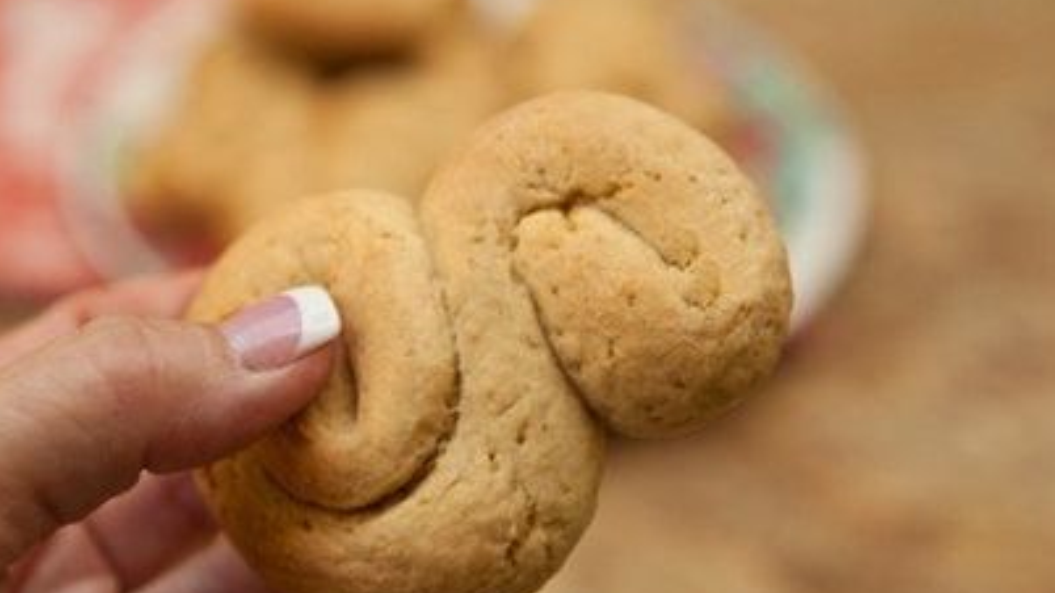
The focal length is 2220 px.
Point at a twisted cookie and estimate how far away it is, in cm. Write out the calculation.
Pixel: (497, 355)
Endpoints: (255, 565), (723, 156)
Apparent size = sqrt((723 - 255)**2 + (565 - 156)**2) = 622 px
Real size ~ 8.0 cm
Depth = focal length * real size / apparent size = 2220 * 8.0 / 622 = 28.6 cm
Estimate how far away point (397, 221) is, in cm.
29.1
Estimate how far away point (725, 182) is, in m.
0.282
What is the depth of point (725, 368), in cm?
28.2
